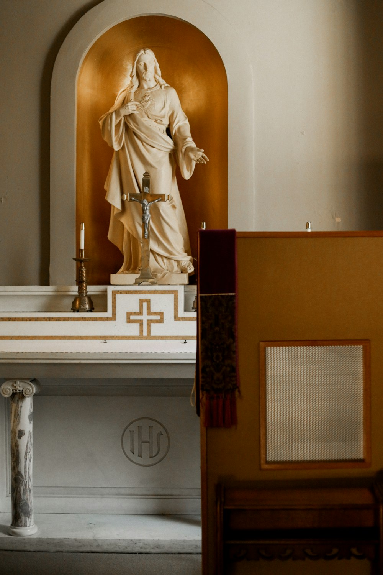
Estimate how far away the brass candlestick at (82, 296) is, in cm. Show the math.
Edge pixels: (82, 249), (82, 311)
Real size: about 36.4 cm
Size in the image = 311 - 249 = 62 px
Focal length: about 610 px
Distance = focal length * real size / size in the image = 610 * 36.4 / 62 = 358.1 cm
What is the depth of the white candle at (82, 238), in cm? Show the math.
Edge pixels: (82, 222), (81, 249)
Real size: about 16.4 cm
Size in the image = sqrt((82 - 81)^2 + (249 - 222)^2) = 27 px
Distance = focal length * real size / size in the image = 610 * 16.4 / 27 = 370.5 cm
